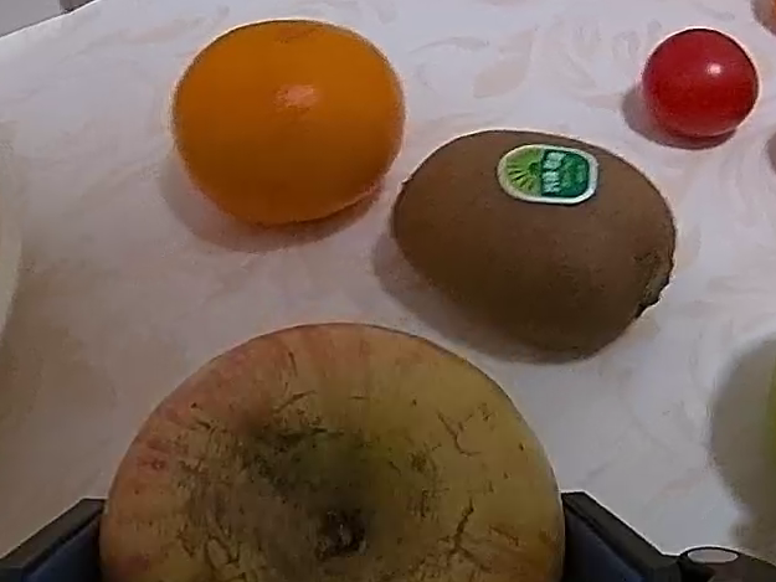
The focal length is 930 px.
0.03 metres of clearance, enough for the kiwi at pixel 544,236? no
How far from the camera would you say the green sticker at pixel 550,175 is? about 0.189 metres
